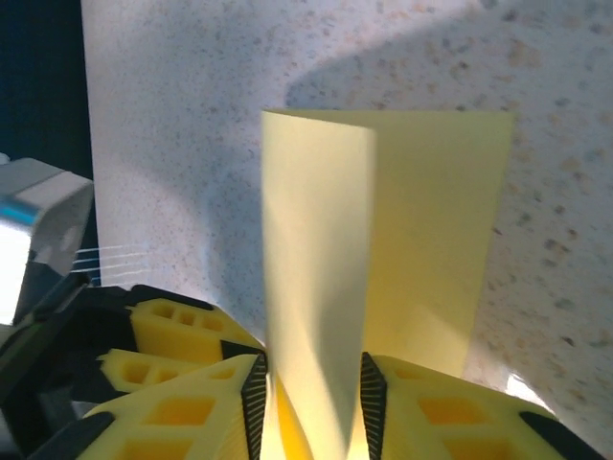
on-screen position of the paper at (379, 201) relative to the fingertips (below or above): Above
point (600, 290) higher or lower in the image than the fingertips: Higher
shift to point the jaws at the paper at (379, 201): Right by 19 millimetres, up by 32 millimetres
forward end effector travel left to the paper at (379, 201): 34 millimetres
